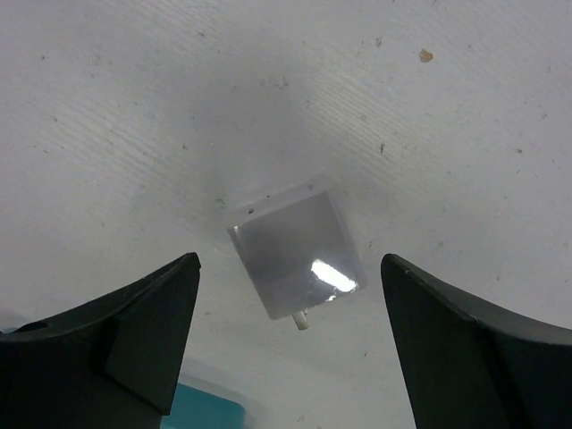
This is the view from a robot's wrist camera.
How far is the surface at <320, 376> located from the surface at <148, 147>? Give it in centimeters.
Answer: Straight line: 17.2 cm.
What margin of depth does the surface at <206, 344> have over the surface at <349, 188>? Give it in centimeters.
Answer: by 2.9 cm
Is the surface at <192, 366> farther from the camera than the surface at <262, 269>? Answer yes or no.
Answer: yes
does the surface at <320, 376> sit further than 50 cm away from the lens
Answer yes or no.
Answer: no
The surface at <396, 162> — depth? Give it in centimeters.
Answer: Depth: 18.2 cm.
